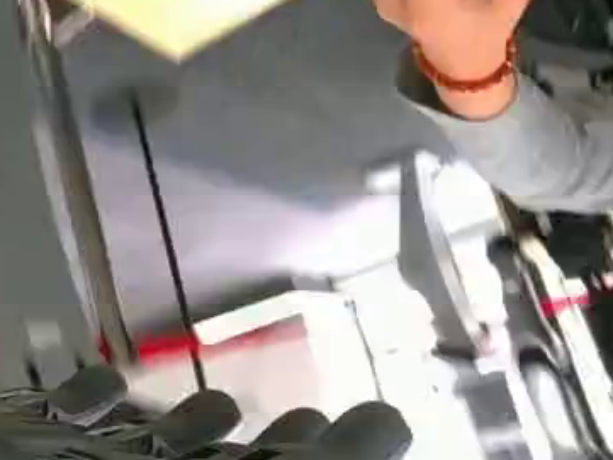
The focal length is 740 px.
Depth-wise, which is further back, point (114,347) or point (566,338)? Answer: Point (566,338).
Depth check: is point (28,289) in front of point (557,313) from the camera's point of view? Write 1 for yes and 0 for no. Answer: 1
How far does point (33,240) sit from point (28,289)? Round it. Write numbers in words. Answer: Nine centimetres.
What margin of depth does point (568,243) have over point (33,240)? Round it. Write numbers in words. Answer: Sixty-one centimetres.
